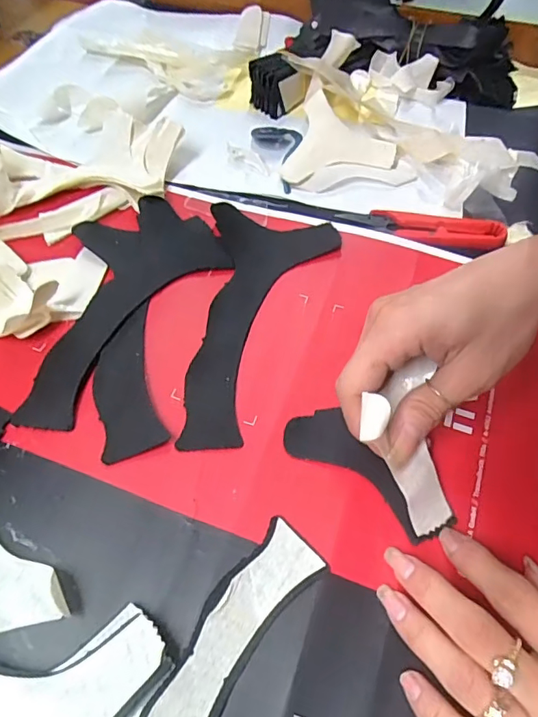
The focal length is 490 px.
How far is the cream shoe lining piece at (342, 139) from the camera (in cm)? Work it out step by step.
Edges: (284, 162), (394, 162)
Actual size ≈ 9.1 cm
Apparent size = 394 − 284 = 110 px
Depth = focal length × actual size ÷ apparent size = 490 × 9.1 ÷ 110 = 40.5 cm
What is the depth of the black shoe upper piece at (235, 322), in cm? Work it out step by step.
Edges: (226, 202), (188, 452)
Actual size ≈ 16.5 cm
Apparent size = √((226 − 188)² + (452 − 202)²) = 253 px
Depth = focal length × actual size ÷ apparent size = 490 × 16.5 ÷ 253 = 32.0 cm
